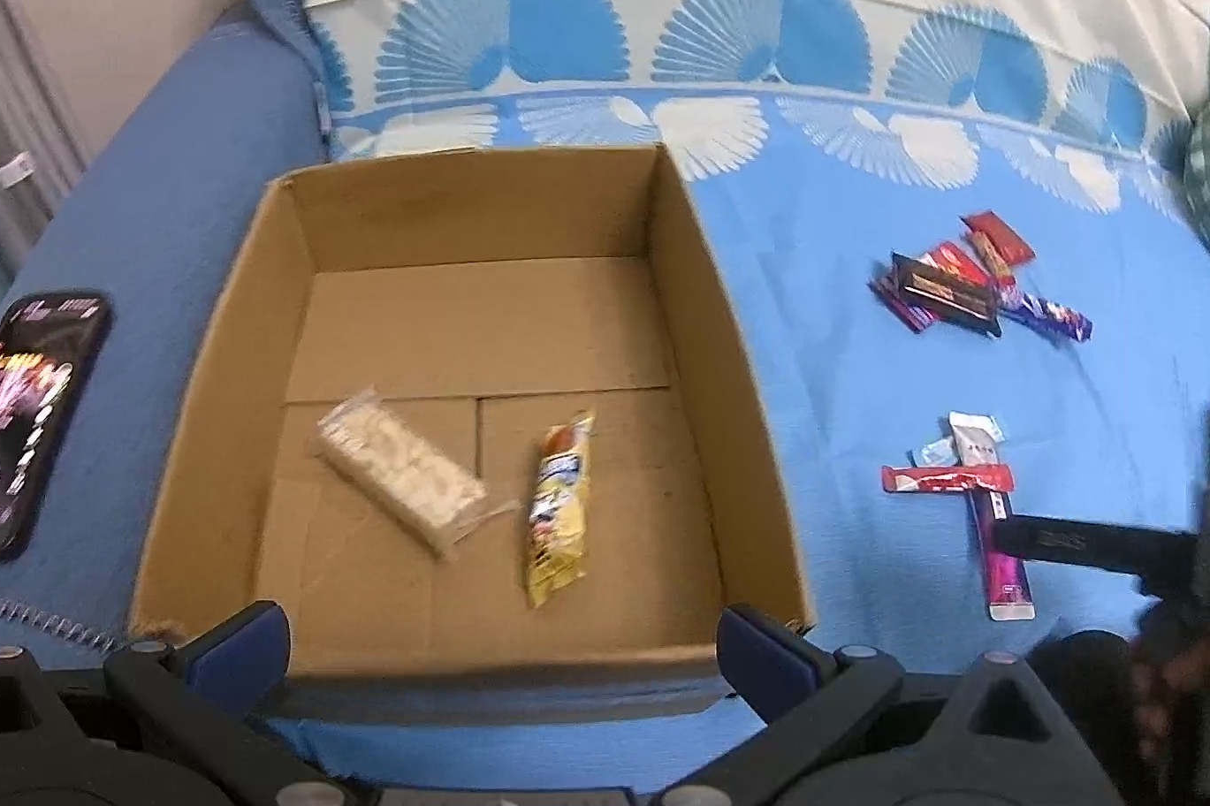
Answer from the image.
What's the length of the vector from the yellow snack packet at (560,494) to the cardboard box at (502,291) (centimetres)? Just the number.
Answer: 19.3
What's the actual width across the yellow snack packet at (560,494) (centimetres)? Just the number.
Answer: 3.0
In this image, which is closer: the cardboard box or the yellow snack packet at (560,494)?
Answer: yellow snack packet
